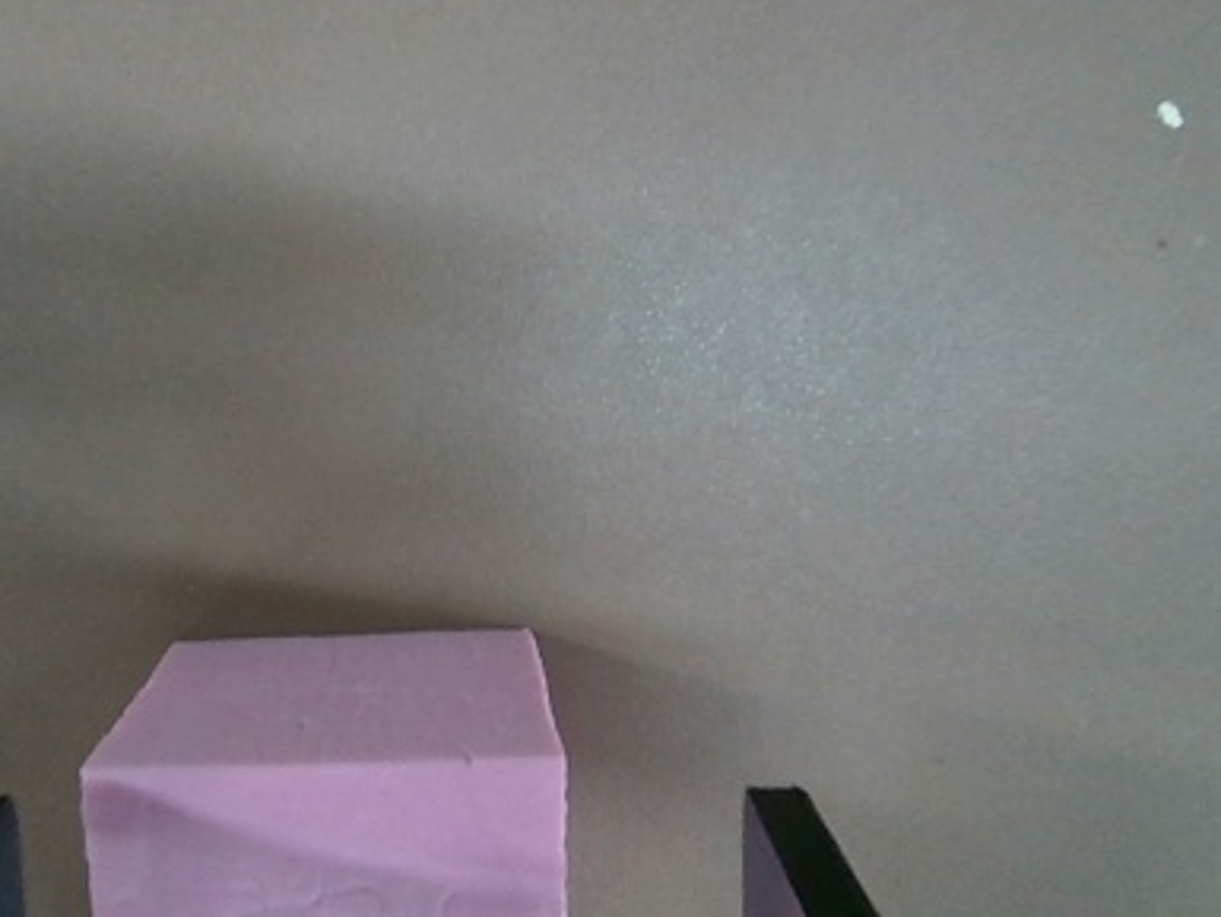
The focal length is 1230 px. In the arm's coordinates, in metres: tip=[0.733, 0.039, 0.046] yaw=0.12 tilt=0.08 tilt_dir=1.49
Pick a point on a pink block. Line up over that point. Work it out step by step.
Pink block: at (325, 820)
Where the gripper would land: (383, 813)
Error right in the picture ≈ -0.006 m
Error up in the picture ≈ 0.006 m
Picture right, in the arm's axes = (cos(yaw), sin(yaw)) = (cos(0.12), sin(0.12)) = (0.993, 0.120)
Picture up, in the arm's axes = (-sin(yaw), cos(yaw)) = (-0.120, 0.993)
Move = error right × picture right + error up × picture up = -0.006 × (0.993, 0.120) + 0.006 × (-0.120, 0.993) = (-0.007, 0.005) m
Target = tip + move = (0.733, 0.039) + (-0.007, 0.005) = (0.726, 0.044) m
Distance to move = √((-0.007)² + 0.005²) = 0.009 m
Lined up to begin with (within 0.02 m)? 0.009 < 0.02, so yes
